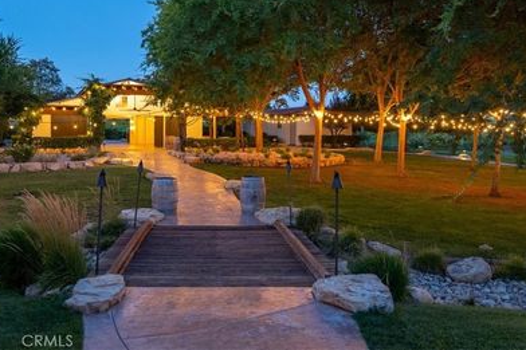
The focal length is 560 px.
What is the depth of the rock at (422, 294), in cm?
666.2
